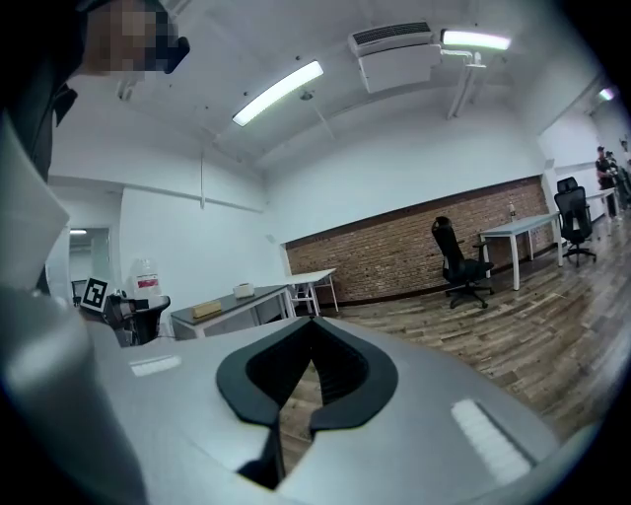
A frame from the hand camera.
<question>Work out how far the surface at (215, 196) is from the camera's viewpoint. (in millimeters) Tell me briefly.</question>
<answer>The surface at (215, 196) appears at a camera distance of 1745 mm.</answer>
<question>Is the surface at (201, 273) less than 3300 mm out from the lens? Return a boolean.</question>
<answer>True</answer>
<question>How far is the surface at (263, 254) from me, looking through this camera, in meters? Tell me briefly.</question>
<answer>From the lens, the surface at (263, 254) is about 2.416 m away.</answer>
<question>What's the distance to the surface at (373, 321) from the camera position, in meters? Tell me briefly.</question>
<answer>Looking through the camera, the surface at (373, 321) is about 1.659 m away.</answer>
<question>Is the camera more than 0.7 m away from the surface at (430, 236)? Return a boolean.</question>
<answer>True</answer>
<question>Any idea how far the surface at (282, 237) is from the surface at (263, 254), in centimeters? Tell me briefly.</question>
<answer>The estimated distance from the surface at (263, 254) to the surface at (282, 237) is 46.0 cm.</answer>
